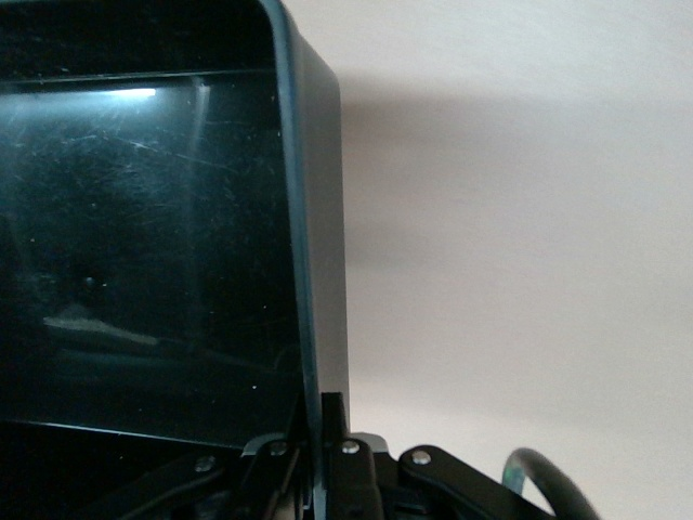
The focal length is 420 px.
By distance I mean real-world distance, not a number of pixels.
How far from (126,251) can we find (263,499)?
187 mm

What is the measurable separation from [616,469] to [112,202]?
0.483 meters

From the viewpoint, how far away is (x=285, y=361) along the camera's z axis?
24.1 cm

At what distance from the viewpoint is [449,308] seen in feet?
1.185

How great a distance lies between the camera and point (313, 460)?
0.133 metres

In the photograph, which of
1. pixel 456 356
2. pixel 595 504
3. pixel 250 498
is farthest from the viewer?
pixel 595 504

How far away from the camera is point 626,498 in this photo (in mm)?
412

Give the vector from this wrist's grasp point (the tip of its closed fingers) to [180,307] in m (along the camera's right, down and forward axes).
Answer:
(-0.086, -0.034, 0.075)

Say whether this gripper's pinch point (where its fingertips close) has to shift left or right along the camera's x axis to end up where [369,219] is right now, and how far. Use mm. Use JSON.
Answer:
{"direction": "right", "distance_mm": 27}

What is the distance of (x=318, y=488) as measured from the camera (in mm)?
134

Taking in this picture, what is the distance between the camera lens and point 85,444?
249 millimetres

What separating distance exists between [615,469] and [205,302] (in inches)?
16.35

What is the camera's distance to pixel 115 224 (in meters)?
0.228

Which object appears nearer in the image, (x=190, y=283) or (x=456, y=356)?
(x=190, y=283)

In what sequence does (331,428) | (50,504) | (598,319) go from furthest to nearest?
(598,319), (50,504), (331,428)

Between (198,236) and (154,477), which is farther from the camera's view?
(198,236)

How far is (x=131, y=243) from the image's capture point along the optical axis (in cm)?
23.0

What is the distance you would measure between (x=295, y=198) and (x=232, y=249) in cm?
12.6

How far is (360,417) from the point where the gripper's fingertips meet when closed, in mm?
292

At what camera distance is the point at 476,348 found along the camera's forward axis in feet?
1.222

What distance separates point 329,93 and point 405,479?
12.2cm

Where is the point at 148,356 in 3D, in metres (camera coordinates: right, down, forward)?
(-0.121, 0.057, 0.251)

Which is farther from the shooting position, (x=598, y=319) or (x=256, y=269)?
(x=598, y=319)

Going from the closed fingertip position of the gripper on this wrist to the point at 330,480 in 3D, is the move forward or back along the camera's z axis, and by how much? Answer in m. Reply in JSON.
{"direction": "back", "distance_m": 0.066}

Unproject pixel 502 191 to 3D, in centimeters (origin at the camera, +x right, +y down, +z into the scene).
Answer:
(11.4, -5.2, 31.1)

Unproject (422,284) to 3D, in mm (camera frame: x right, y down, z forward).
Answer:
(62, 19, 356)

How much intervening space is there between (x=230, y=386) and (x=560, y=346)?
27.3 cm
